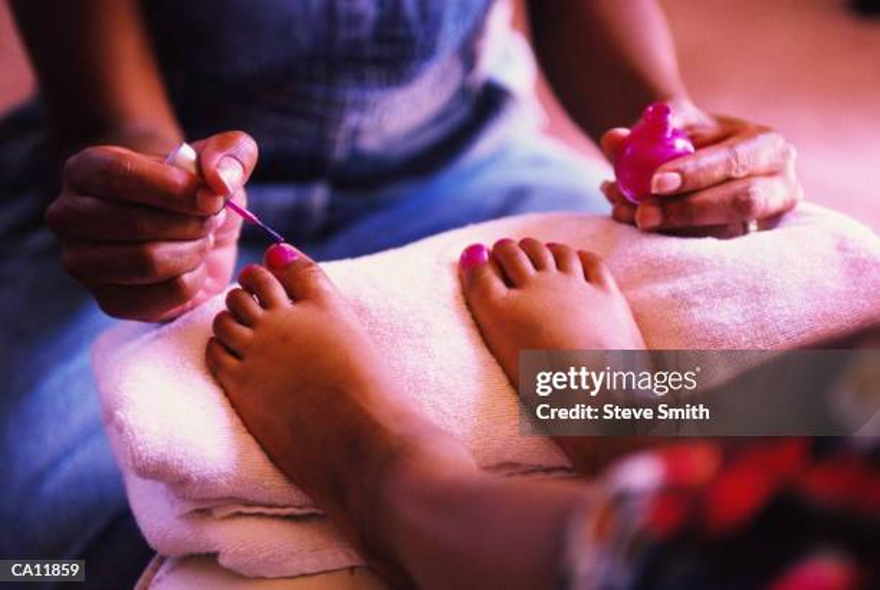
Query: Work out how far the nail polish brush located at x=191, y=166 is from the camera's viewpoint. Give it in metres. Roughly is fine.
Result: ~0.62 metres.
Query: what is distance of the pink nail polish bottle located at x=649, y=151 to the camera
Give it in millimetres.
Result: ~689 millimetres.
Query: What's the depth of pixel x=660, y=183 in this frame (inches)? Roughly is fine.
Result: ~27 inches.
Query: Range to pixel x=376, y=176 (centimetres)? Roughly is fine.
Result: ~82 centimetres.
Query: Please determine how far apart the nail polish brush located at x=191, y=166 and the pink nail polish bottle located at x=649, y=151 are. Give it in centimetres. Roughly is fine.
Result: ~23 centimetres.
